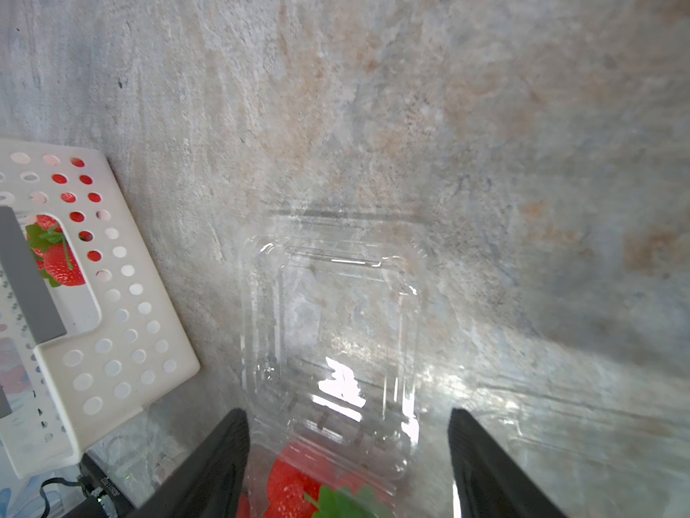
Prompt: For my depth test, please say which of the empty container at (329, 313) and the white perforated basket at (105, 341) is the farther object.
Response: The white perforated basket.

